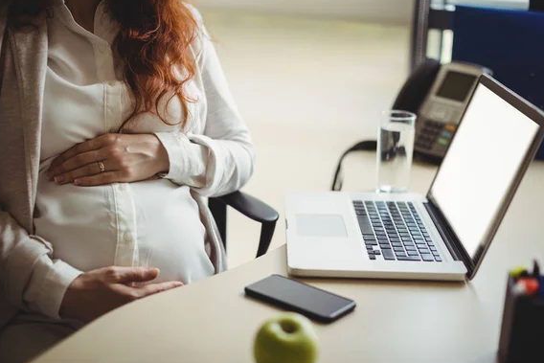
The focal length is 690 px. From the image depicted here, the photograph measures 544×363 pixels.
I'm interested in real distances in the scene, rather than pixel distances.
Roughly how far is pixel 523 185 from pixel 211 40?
838 mm

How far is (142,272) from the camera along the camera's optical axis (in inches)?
51.5

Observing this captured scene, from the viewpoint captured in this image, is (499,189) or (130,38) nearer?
(499,189)

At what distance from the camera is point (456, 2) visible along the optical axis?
10.5ft

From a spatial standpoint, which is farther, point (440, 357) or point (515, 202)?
point (515, 202)

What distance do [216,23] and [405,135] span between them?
523 cm

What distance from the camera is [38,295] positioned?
1293 millimetres

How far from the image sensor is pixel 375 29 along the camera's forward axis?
6.73 metres

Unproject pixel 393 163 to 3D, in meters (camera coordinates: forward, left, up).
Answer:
(1.63, -0.29, 0.04)

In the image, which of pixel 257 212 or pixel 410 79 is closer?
pixel 257 212

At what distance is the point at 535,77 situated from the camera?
6.29 feet

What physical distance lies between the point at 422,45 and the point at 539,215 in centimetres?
196

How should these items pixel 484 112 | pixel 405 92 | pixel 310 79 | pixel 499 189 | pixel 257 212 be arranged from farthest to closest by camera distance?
pixel 310 79 → pixel 405 92 → pixel 257 212 → pixel 484 112 → pixel 499 189

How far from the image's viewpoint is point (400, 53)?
5.87 m

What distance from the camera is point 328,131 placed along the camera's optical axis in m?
4.22

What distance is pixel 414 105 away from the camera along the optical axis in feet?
6.61

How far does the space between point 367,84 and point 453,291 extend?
13.5 ft

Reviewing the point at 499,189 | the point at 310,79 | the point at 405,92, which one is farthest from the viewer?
the point at 310,79

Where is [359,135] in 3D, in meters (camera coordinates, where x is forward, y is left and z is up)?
(4.11, -0.52, 0.27)

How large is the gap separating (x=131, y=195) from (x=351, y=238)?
0.46m

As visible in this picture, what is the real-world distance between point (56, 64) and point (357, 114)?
3.23 m

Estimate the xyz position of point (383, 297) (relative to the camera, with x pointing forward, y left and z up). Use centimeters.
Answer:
(112, -18, -19)

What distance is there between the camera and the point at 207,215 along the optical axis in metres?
1.60
